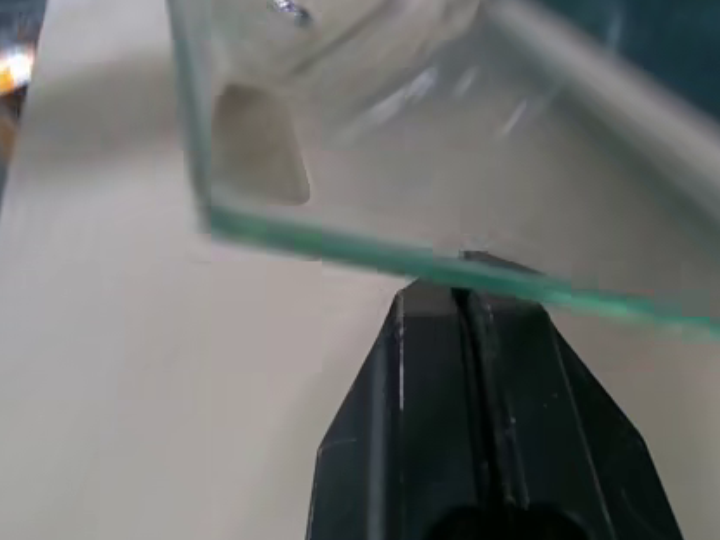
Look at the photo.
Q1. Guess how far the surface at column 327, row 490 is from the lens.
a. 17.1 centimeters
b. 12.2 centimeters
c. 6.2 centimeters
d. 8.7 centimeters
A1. c. 6.2 centimeters

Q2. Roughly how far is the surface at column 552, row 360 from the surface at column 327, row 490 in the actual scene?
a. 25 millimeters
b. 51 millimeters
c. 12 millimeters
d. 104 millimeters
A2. a. 25 millimeters

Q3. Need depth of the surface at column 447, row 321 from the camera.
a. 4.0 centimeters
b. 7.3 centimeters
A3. b. 7.3 centimeters

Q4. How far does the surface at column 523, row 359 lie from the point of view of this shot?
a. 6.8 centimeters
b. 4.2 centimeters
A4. a. 6.8 centimeters

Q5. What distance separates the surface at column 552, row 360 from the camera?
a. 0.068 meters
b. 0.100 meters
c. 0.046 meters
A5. a. 0.068 meters

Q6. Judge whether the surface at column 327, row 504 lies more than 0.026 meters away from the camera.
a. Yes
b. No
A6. a. Yes

